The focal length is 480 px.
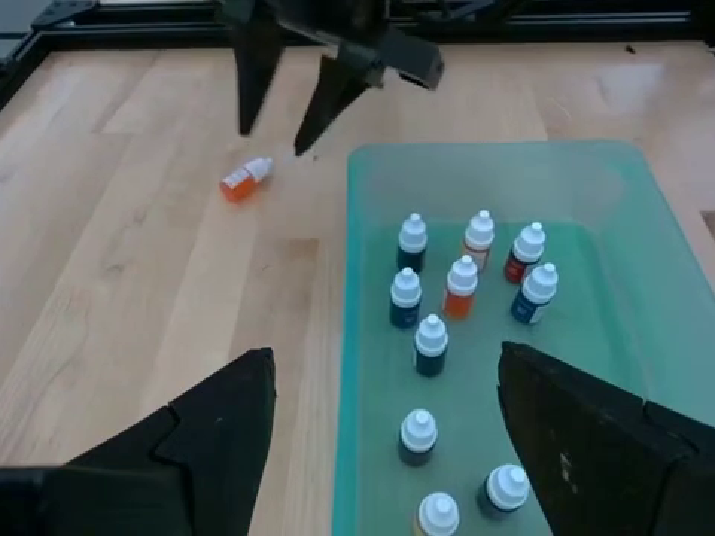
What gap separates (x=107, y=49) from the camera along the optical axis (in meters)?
0.548

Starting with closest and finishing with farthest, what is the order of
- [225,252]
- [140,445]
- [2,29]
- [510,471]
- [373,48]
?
[140,445] → [510,471] → [373,48] → [225,252] → [2,29]

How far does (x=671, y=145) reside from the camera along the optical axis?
16.29 inches

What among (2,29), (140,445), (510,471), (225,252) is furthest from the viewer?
(2,29)

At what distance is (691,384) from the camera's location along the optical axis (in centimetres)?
25.6

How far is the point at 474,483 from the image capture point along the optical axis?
0.257 meters

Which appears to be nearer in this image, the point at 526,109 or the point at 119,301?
the point at 119,301

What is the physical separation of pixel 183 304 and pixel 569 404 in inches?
11.60

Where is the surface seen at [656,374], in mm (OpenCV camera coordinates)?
(173, 62, 284)

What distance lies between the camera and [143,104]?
1.566ft

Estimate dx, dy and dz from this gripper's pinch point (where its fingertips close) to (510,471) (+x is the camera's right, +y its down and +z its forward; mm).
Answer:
(64, 72, 111)

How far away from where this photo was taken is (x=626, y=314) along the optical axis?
1.028 ft

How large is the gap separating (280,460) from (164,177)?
0.266 meters

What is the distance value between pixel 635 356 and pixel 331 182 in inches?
9.81

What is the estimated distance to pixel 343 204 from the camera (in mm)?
382

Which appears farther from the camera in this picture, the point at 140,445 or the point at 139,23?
the point at 139,23

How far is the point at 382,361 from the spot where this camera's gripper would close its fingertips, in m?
0.194

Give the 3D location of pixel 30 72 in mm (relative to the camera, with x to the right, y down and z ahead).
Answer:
(-365, -219, 520)

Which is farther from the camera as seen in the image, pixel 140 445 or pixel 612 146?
pixel 612 146

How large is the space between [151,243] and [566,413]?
347 mm

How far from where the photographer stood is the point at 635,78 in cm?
47.6

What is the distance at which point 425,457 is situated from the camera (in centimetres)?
25.3

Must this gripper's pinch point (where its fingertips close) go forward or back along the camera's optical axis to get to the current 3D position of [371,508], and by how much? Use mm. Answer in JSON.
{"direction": "forward", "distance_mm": 140}

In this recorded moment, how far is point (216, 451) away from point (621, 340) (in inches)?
11.76

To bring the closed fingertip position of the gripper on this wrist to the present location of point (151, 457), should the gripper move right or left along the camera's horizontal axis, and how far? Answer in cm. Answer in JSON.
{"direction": "left", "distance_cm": 3.1}

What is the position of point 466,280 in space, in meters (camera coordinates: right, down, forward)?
(0.064, 0.008, 0.289)

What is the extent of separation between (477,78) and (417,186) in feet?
0.678
